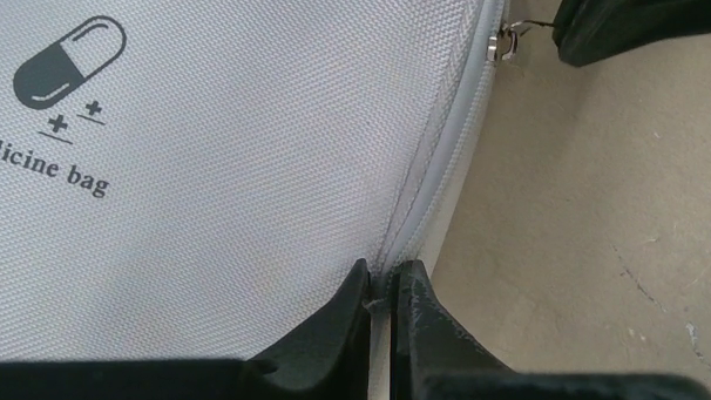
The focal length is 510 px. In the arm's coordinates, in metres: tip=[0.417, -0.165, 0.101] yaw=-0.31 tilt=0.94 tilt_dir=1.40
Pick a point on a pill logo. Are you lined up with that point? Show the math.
Pill logo: pixel (55, 72)
Spot straight below the gripper: (436, 259)
Offset right in the picture ~ -0.131 m
Offset up in the picture ~ 0.071 m
Picture right, in the arm's axes = (cos(yaw), sin(yaw)) = (cos(-0.31), sin(-0.31)) = (0.952, -0.305)
Picture up, in the arm's axes = (-sin(yaw), cos(yaw)) = (0.305, 0.952)
Move = offset right * picture right + offset up * picture up = -0.131 * (0.952, -0.305) + 0.071 * (0.305, 0.952) = (-0.103, 0.108) m
Goal = tip + move = (0.417, -0.165) + (-0.103, 0.108) = (0.314, -0.057) m
Distance to move = sqrt((-0.103)**2 + 0.108**2) = 0.149 m
Lined up (within 0.02 m)? 0.149 >= 0.02, so no
